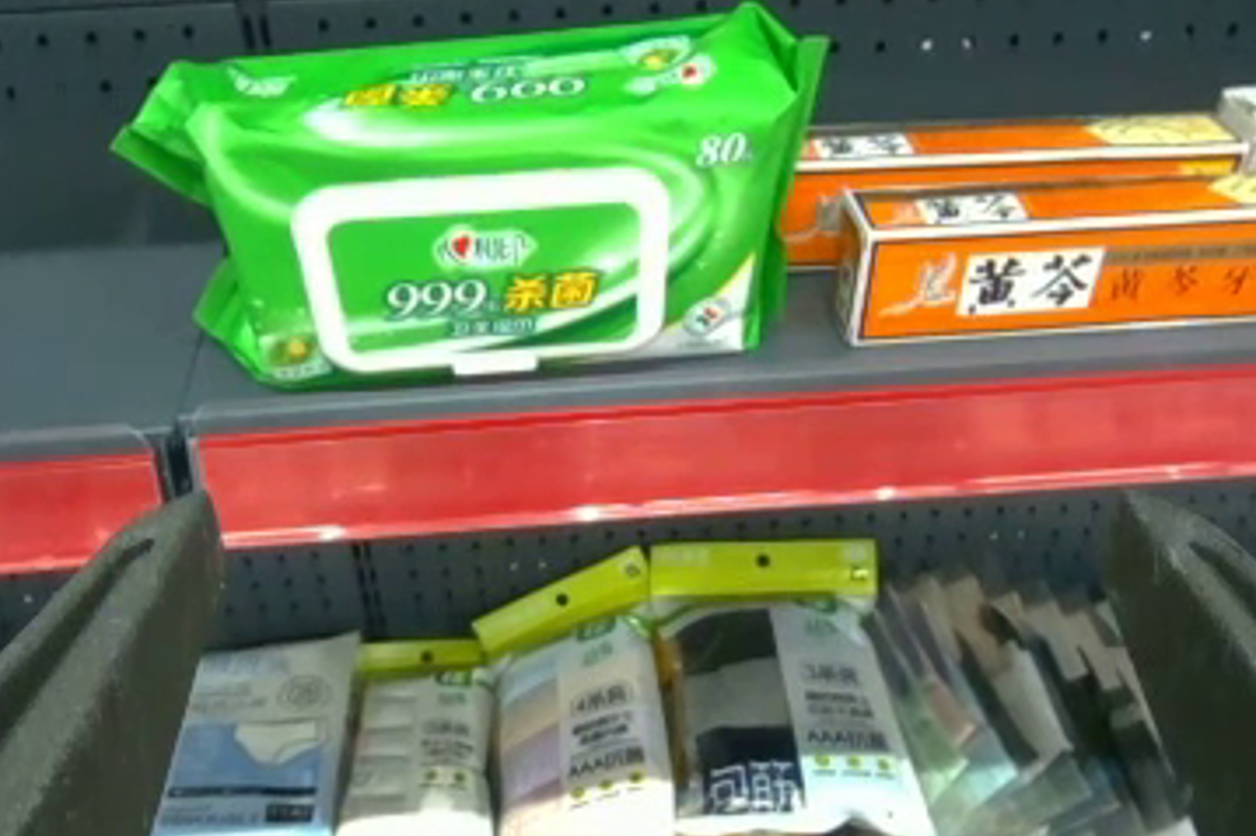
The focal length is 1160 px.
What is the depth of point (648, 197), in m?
0.351
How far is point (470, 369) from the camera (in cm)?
39.7
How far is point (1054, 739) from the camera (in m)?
0.749
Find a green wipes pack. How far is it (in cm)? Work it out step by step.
Position in the image: (495, 201)
Edge pixels: (465, 45), (499, 372)
Size in pixels = sqrt((499 - 465)^2 + (372 - 45)^2) = 329 px
Physical size ≈ 10.4 cm
Distance = focal length * physical size / size in pixels = 1160 * 10.4 / 329 = 36.7 cm
